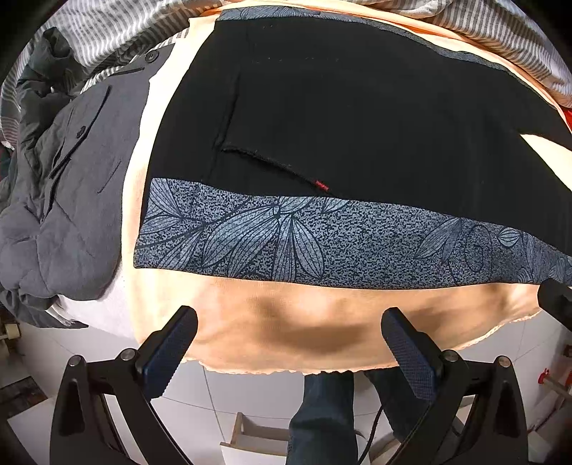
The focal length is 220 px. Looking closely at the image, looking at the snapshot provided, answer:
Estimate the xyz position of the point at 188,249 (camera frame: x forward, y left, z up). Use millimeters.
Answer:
(152, 71, -7)

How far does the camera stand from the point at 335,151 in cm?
15.7

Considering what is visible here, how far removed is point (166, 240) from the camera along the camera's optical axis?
0.15 metres

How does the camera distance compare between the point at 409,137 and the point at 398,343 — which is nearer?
the point at 398,343

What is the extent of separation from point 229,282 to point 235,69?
199 millimetres

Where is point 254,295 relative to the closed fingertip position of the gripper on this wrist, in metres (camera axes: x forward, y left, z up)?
(0.019, 0.021, -0.004)

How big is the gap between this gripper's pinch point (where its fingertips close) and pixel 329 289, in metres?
0.03

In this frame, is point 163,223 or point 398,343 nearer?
point 398,343

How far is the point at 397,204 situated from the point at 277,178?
9.3 centimetres

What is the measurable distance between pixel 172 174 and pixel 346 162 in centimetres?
14.0

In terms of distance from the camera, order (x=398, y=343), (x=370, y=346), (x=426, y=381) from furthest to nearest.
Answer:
1. (x=370, y=346)
2. (x=398, y=343)
3. (x=426, y=381)

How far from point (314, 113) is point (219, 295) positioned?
6.35 inches

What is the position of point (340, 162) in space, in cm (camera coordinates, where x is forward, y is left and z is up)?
(15.6, -4.2, 5.9)

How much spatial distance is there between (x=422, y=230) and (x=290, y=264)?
10.4 cm

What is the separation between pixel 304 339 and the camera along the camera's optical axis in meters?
0.14

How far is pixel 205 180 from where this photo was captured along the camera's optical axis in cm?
15.9

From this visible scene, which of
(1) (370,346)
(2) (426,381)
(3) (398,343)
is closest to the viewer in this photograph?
(2) (426,381)

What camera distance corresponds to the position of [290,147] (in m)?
0.16

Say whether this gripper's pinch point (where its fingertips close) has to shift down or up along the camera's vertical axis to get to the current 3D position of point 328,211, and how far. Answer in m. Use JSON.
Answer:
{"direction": "up", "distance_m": 0.054}

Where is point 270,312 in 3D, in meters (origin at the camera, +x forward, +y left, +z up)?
(0.147, 0.010, -0.051)

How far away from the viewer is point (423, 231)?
145 mm

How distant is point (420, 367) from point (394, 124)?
181 mm

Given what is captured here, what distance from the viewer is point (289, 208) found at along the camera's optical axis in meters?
0.15

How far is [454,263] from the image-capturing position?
138 millimetres

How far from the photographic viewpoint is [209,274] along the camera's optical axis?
150 mm

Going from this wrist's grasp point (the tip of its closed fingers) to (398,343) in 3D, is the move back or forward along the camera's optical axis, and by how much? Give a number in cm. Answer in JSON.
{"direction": "back", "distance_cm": 4.7}
